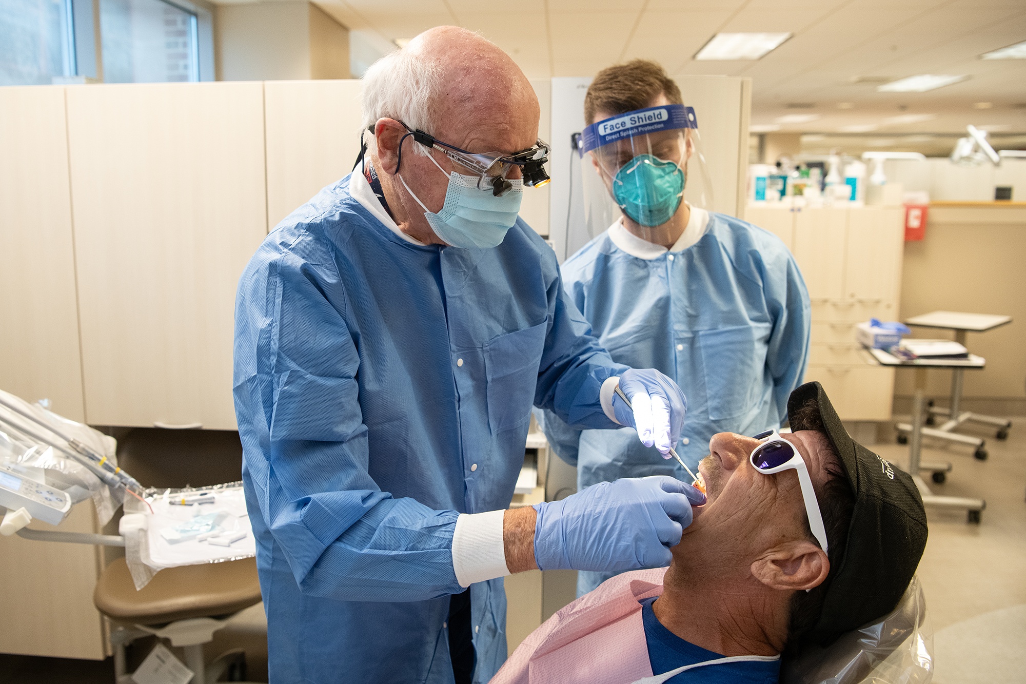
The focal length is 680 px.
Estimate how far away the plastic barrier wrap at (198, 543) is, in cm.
184.4
